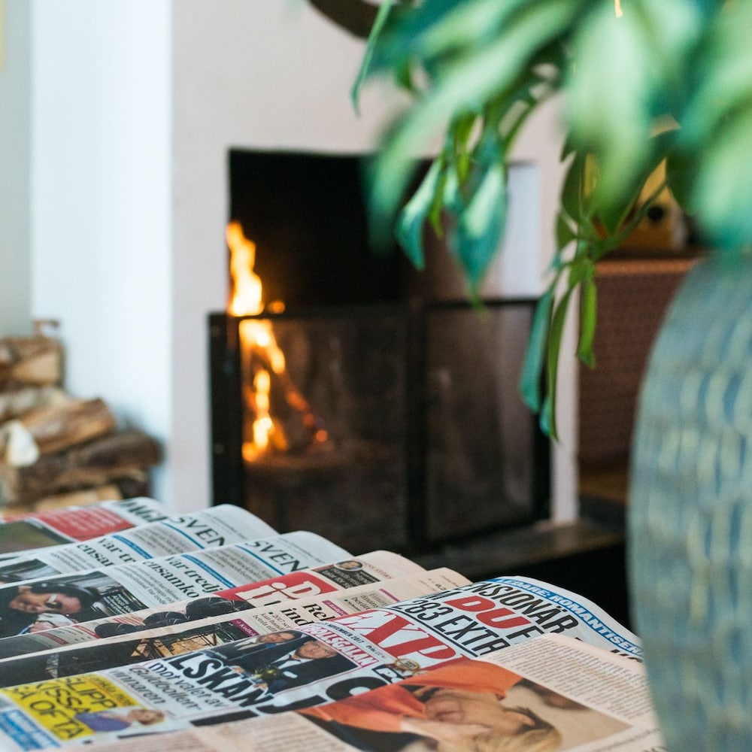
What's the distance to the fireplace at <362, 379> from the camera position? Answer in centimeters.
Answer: Depth: 346.1 centimeters.
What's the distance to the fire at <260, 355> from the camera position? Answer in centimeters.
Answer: Depth: 326.1 centimeters.
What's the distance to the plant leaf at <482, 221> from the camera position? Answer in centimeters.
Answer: Depth: 120.7 centimeters.
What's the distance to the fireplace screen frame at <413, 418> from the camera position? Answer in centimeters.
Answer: Depth: 348.6 centimeters.
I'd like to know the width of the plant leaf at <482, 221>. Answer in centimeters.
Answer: I'd estimate 3.2 centimeters.
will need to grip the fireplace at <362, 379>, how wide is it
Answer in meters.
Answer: Around 0.749 meters, I'd say.
